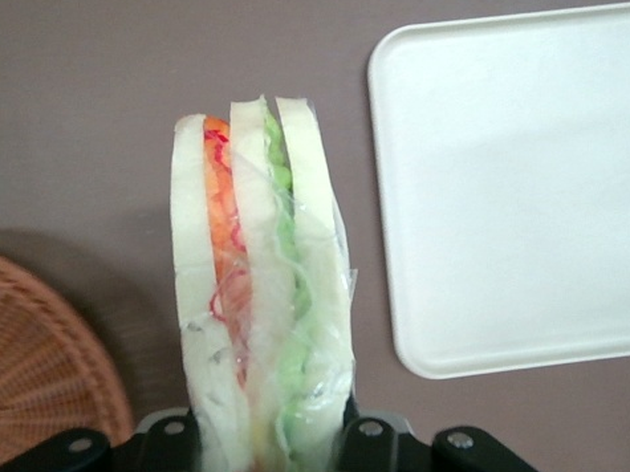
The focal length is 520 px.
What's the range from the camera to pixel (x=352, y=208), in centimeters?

39.2 cm.

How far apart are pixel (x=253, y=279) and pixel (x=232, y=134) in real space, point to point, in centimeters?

My estimate is 5.1 cm.

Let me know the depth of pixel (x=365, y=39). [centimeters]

Approximately 37.6 cm.

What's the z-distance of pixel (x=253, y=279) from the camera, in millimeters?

134 mm or so.

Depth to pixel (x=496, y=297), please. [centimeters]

Around 40.0 cm.

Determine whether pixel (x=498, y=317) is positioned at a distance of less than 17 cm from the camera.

No.

